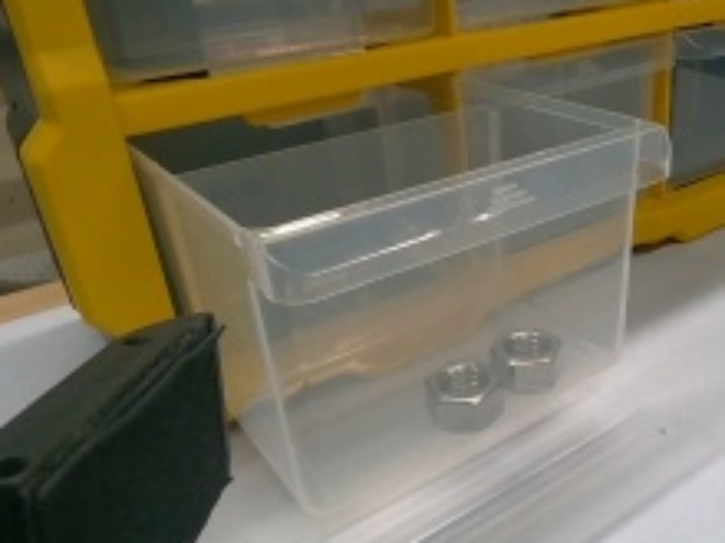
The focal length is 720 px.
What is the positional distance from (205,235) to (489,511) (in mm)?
113

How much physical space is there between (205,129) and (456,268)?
0.307ft

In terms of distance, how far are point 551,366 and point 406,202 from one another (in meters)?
0.091

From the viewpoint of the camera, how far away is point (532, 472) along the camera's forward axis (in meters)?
0.220

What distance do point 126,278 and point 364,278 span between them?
95 millimetres

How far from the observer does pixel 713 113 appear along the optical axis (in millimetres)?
358

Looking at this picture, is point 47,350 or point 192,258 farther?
point 47,350

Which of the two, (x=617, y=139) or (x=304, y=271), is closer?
(x=304, y=271)

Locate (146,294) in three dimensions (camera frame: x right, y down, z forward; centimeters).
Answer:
(-6.4, 0.7, 22.6)

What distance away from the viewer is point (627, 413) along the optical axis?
0.781 feet

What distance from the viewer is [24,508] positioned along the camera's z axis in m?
0.062

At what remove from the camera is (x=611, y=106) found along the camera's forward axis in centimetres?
31.9

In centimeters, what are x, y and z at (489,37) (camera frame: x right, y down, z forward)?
(4.8, -8.8, 26.8)

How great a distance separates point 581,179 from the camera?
18.0cm

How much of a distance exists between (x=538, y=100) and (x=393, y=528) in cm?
14.4

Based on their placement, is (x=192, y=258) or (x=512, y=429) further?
(x=512, y=429)

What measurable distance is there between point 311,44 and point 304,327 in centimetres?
11.3

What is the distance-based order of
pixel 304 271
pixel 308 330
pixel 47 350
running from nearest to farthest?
pixel 304 271, pixel 308 330, pixel 47 350

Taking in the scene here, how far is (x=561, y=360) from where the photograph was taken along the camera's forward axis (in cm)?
22.3

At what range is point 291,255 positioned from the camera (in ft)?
0.492

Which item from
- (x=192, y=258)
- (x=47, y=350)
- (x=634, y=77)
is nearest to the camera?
(x=192, y=258)

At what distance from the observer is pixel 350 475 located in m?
0.198

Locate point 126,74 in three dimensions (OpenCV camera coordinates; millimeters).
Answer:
(-66, -56, 218)
